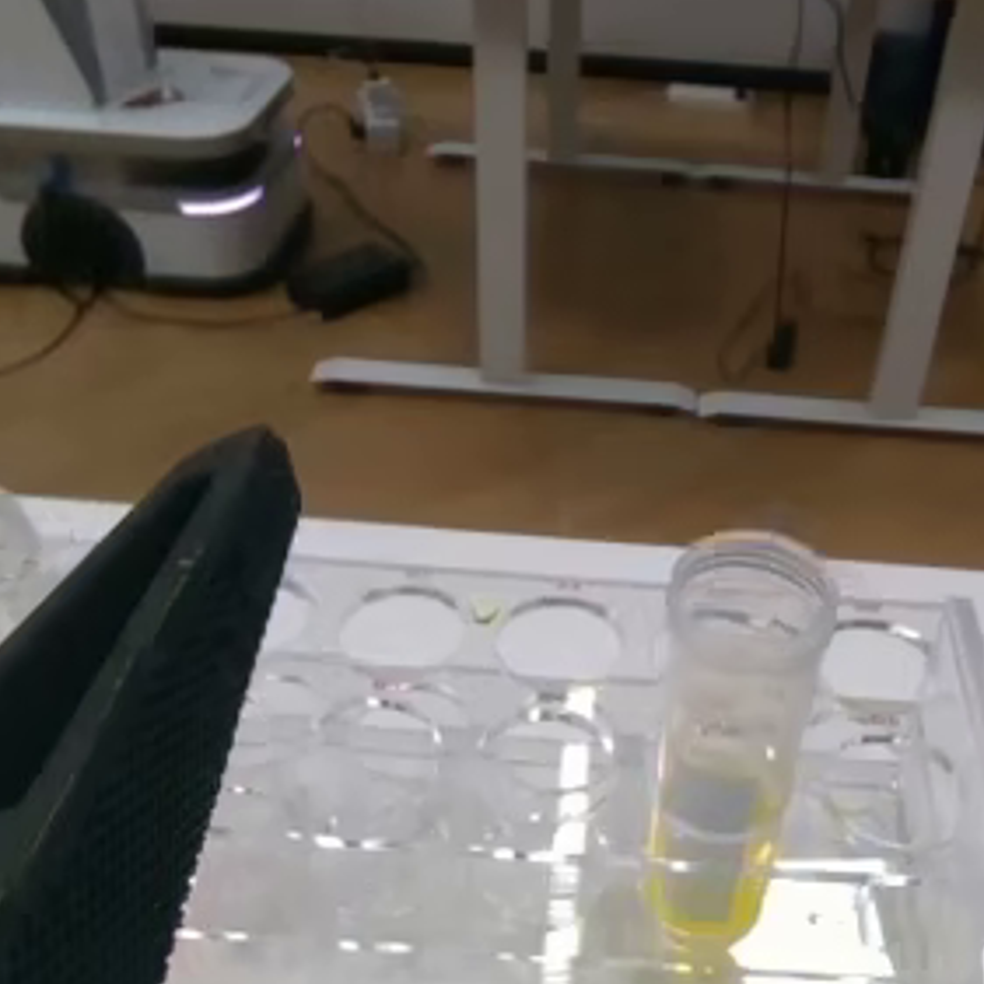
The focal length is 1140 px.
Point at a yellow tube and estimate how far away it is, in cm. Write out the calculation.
Position in the image: (733, 779)
Edge pixels: (662, 725), (801, 761)
Apparent span = sqrt((801 - 662)**2 + (761 - 725)**2) = 144 px
Actual span ~ 2.9 cm
Depth = focal length * actual span / apparent span = 1140 * 2.9 / 144 = 23.0 cm
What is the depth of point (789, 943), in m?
0.28
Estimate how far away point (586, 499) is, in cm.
159.3
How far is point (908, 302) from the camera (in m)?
1.64
